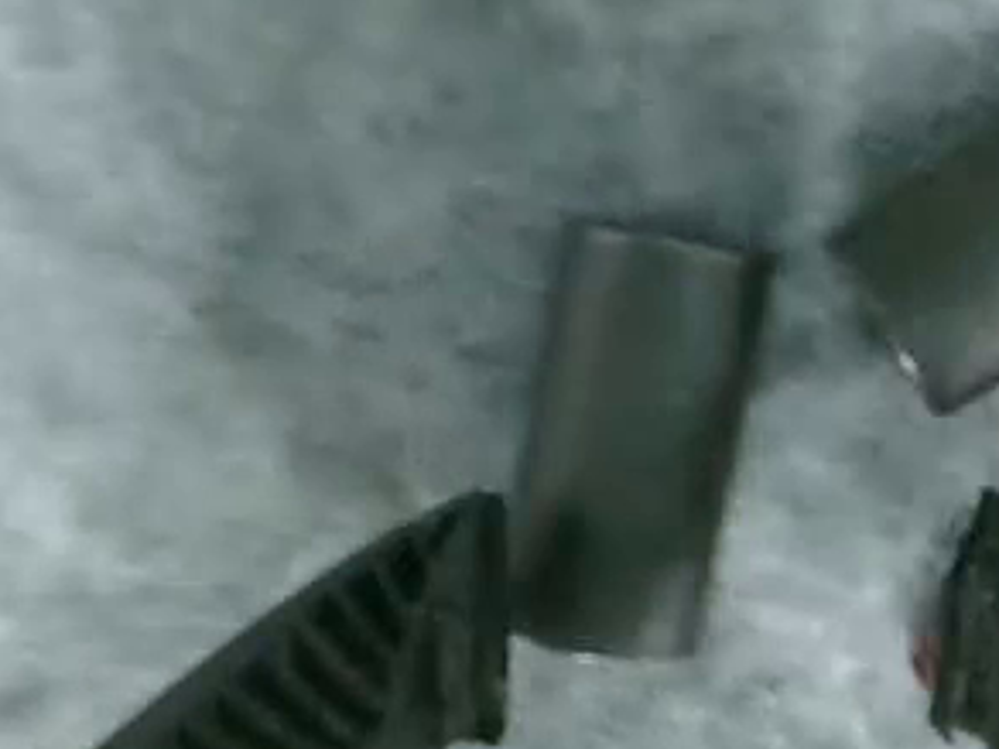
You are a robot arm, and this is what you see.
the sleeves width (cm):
1.8
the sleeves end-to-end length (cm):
3.5
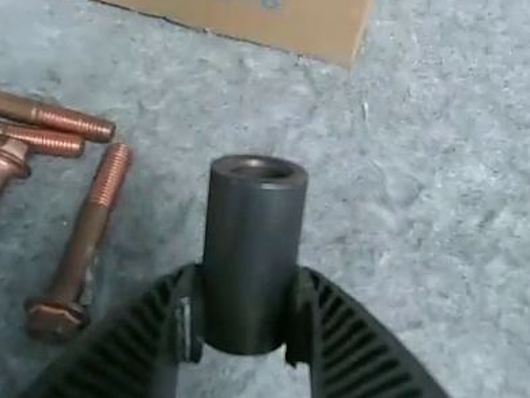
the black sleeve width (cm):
1.8
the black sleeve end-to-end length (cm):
3.9
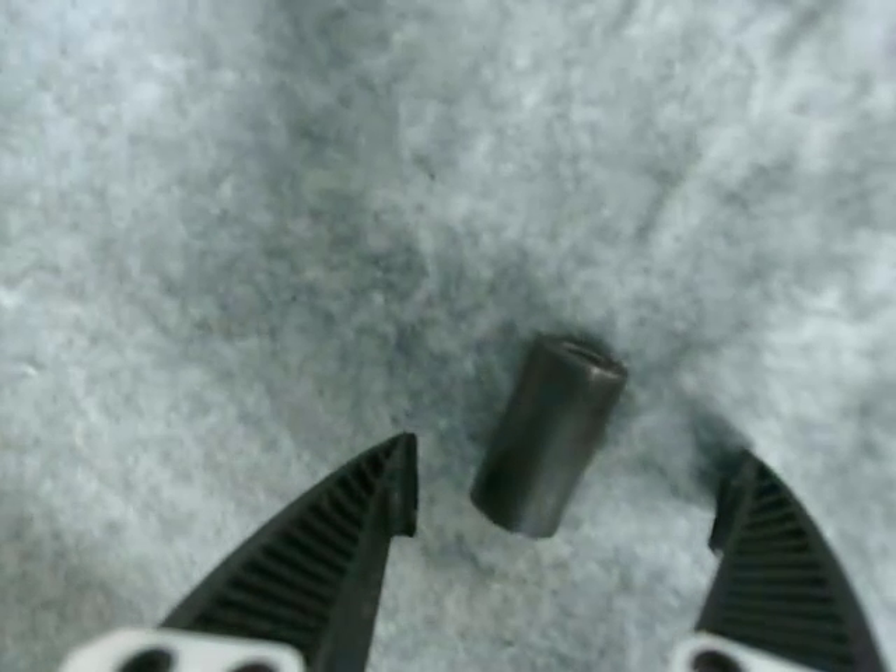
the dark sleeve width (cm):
1.7
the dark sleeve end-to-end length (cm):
3.9
